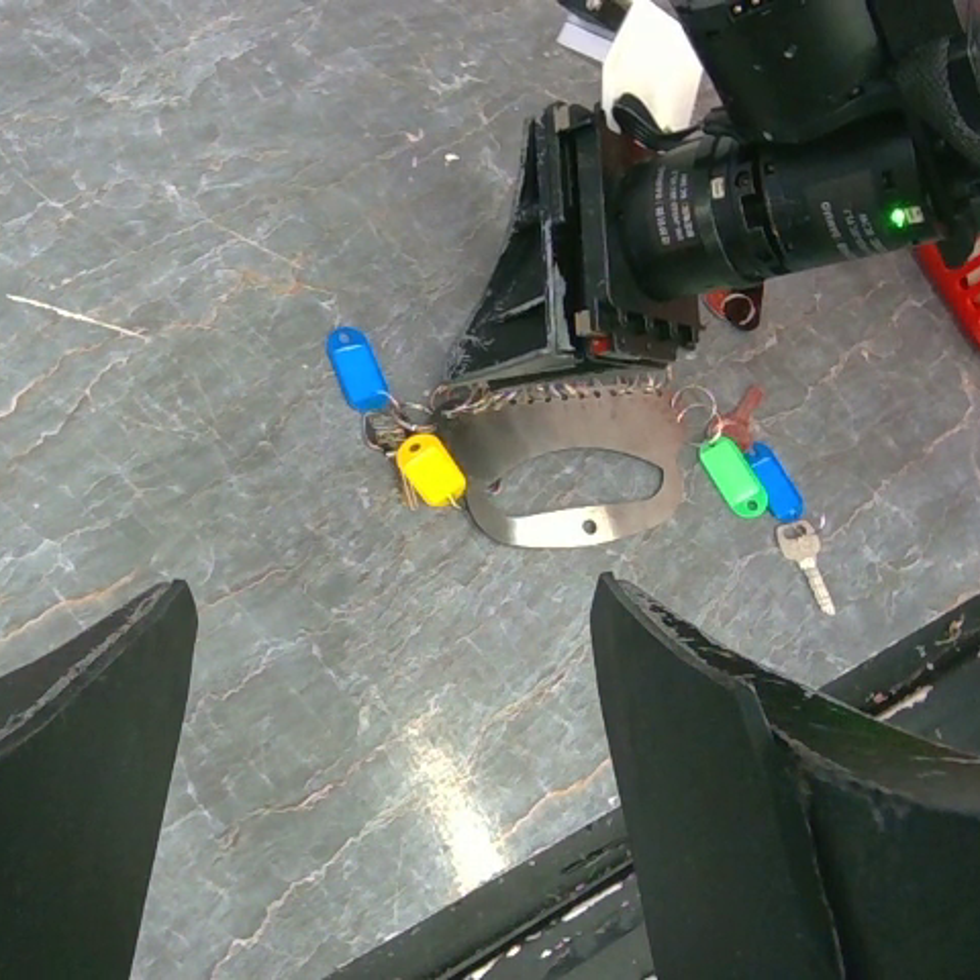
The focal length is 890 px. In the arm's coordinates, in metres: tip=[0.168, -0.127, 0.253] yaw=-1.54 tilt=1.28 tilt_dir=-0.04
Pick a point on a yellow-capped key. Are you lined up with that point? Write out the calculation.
Yellow-capped key: pixel (429, 468)
Where the gripper would land if lowered straight down: (266, 755)
Gap right in the image ≈ 0.066 m
Gap up in the image ≈ 0.128 m
Image right, in the arm's axes = (cos(yaw), sin(yaw)) = (cos(-1.54), sin(-1.54)) = (0.031, -1.000)
Image up, in the arm's axes = (-sin(yaw), cos(yaw)) = (1.000, 0.031)
Move = gap right × image right + gap up × image up = 0.066 × (0.031, -1.000) + 0.128 × (1.000, 0.031) = (0.130, -0.062) m
Target = tip + move = (0.168, -0.127) + (0.130, -0.062) = (0.298, -0.189) m
Length of the move = √(0.130² + (-0.062)²) = 0.144 m
Lined up (within 0.02 m)? 0.144 ≥ 0.02, so no
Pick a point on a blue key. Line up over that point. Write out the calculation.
Blue key: pixel (356, 368)
Where the gripper would land if lowered straight down: (266, 755)
Gap right in the image ≈ 0.034 m
Gap up in the image ≈ 0.187 m
Image right, in the arm's axes = (cos(yaw), sin(yaw)) = (cos(-1.54), sin(-1.54)) = (0.031, -1.000)
Image up, in the arm's axes = (-sin(yaw), cos(yaw)) = (1.000, 0.031)
Move = gap right × image right + gap up × image up = 0.034 × (0.031, -1.000) + 0.187 × (1.000, 0.031) = (0.188, -0.028) m
Target = tip + move = (0.168, -0.127) + (0.188, -0.028) = (0.356, -0.155) m
Length of the move = √(0.188² + (-0.028)²) = 0.190 m
Lined up before moving (within 0.02 m)? 0.190 ≥ 0.02, so no
